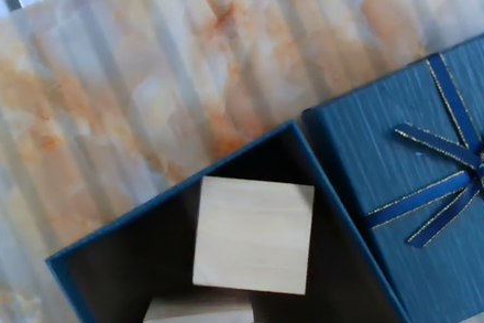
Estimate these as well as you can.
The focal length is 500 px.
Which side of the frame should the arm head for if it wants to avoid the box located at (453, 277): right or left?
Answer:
Left
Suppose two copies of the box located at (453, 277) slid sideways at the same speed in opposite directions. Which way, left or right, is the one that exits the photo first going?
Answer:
Right
